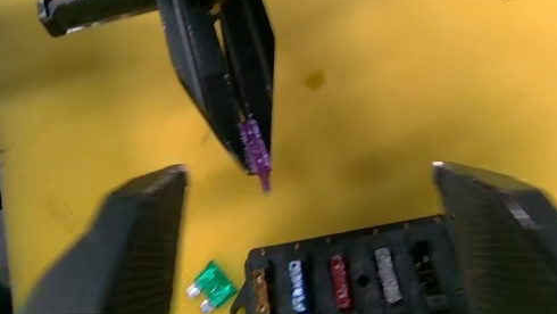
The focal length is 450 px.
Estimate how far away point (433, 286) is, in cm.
15.9
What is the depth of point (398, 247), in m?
0.169
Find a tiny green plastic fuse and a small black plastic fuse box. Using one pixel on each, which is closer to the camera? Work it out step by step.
Tiny green plastic fuse: at (212, 287), depth ≈ 19.5 cm
Small black plastic fuse box: at (364, 296), depth ≈ 16.2 cm
Compare the depths: 16.2 < 19.5
Closer to the camera: small black plastic fuse box
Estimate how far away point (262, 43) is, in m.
0.144
